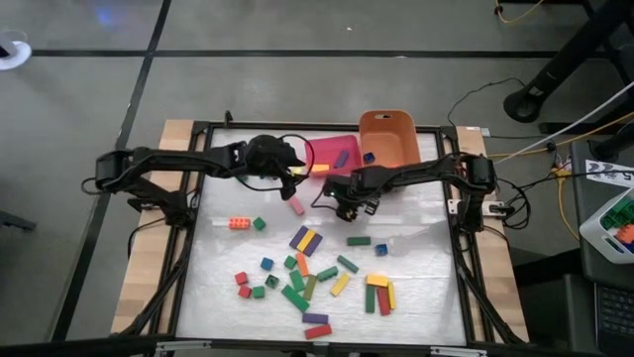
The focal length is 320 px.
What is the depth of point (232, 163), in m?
0.772
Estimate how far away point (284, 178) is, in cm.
87.2
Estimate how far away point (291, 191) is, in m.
0.832
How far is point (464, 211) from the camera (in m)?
0.912
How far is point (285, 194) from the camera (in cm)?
84.1
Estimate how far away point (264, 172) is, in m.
0.835
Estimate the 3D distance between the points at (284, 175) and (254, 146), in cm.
16.2
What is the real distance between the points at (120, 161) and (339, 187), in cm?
52.4
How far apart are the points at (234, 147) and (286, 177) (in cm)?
16.1
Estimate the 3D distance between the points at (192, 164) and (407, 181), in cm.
50.7
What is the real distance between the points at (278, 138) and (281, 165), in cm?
11.1
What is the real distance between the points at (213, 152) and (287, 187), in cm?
20.8
